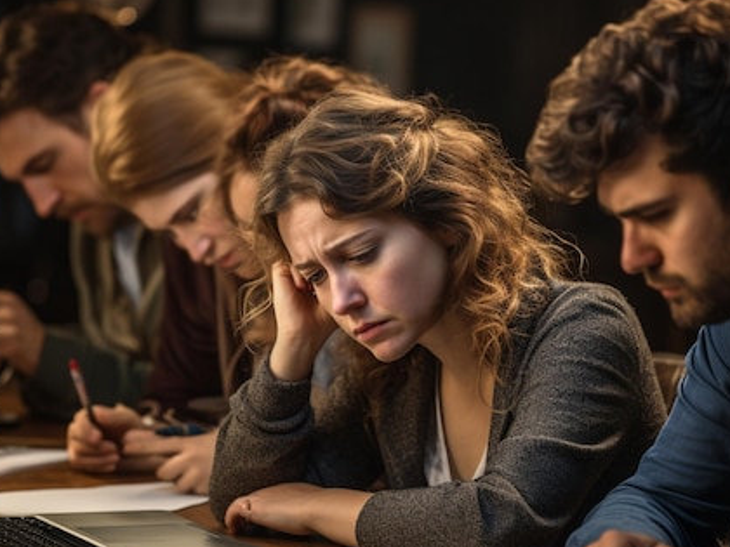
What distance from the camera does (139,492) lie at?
260 cm

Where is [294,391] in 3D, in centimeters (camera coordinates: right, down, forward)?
(-10, 16, 230)

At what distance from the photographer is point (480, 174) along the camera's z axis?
2218 millimetres

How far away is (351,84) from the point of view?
282 cm

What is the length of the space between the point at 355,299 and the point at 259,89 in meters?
0.85

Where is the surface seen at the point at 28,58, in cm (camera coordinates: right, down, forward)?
(-80, -51, 400)

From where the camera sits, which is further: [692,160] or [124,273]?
[124,273]

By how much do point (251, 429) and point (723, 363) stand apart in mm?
728

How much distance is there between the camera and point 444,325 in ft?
7.22

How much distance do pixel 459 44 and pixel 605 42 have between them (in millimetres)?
5212

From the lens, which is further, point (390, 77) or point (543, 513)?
point (390, 77)

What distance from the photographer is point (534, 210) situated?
238 centimetres

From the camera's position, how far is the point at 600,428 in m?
2.02

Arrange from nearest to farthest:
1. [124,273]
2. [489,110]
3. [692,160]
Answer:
[692,160] < [124,273] < [489,110]

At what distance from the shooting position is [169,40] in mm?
6909

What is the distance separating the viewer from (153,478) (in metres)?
2.80

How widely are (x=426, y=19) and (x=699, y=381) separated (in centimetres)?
509

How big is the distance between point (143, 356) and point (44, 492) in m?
1.42

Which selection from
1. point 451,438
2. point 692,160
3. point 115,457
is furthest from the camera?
point 115,457

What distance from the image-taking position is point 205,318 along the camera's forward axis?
131 inches

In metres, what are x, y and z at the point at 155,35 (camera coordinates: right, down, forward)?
(-0.86, -0.98, 6.92)

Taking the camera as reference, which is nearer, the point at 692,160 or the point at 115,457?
the point at 692,160

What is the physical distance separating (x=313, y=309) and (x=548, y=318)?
0.37 meters
